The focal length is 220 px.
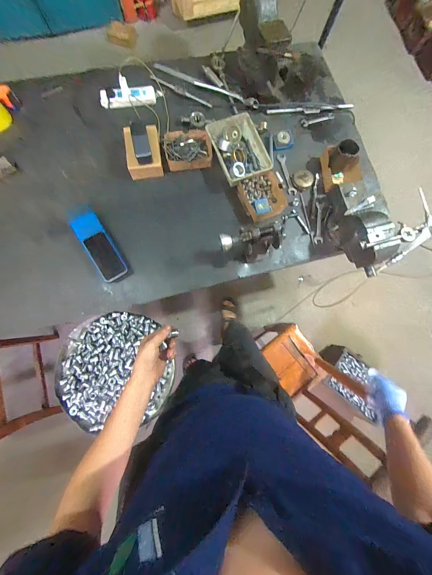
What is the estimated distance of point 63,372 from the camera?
0.731 meters

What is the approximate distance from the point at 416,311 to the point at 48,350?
2233mm

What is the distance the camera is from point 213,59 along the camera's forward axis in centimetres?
93.7

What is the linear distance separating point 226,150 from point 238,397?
840mm

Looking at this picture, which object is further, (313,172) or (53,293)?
(53,293)

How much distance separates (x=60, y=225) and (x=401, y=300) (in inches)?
81.39

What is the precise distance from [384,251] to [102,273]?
3.053 ft

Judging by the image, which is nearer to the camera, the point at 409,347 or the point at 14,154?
the point at 14,154

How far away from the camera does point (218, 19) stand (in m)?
1.755

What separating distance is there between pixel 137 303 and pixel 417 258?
5.928 ft

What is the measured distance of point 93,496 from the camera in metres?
0.329

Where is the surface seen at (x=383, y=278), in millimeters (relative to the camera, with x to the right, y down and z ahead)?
(1135, -59, 1516)

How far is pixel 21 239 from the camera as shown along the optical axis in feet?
2.998

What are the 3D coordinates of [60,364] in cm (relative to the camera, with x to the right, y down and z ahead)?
(-51.2, 25.5, 73.8)

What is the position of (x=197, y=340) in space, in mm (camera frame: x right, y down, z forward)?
(-112, 324, 1367)

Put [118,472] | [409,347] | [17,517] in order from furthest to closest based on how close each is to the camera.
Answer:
[409,347] > [17,517] > [118,472]

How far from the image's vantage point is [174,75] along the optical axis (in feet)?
3.079

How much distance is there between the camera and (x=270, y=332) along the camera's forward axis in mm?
1290

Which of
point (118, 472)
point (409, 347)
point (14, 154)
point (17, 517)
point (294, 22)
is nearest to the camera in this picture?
point (118, 472)

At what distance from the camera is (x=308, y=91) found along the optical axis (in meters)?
0.984

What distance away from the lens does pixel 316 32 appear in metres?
1.156

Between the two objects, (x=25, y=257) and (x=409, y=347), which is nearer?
(x=25, y=257)

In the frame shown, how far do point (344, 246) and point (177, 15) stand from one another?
223.1 centimetres
